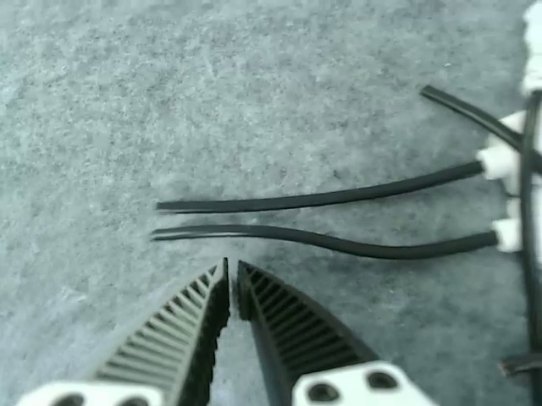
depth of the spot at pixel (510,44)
About 15.1 cm
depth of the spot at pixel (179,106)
About 16.0 cm
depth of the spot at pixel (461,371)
About 12.7 cm
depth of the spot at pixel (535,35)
About 14.4 cm
